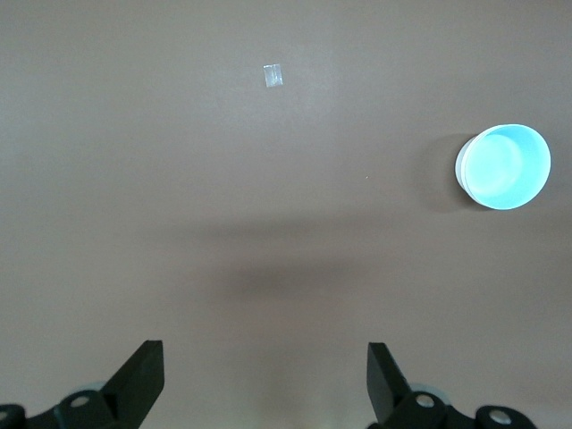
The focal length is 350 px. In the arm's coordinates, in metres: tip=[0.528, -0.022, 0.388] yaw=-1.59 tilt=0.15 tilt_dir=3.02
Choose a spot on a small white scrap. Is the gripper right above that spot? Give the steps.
Small white scrap: at (273, 73)
Going straight down, the gripper lands at: (285, 199)
Error right in the picture ≈ -0.014 m
Error up in the picture ≈ 0.189 m
Picture right, in the arm's axes = (cos(yaw), sin(yaw)) = (cos(-1.59), sin(-1.59)) = (-0.019, -1.000)
Picture up, in the arm's axes = (-sin(yaw), cos(yaw)) = (1.000, -0.019)
Move = error right × picture right + error up × picture up = -0.014 × (-0.019, -1.000) + 0.189 × (1.000, -0.019) = (0.189, 0.010) m
New position = tip + move = (0.528, -0.022) + (0.189, 0.010) = (0.717, -0.012) m
Distance to move = √(0.189² + 0.010²) = 0.189 m
Lined up (within 0.02 m)? 0.189 ≥ 0.02, so no
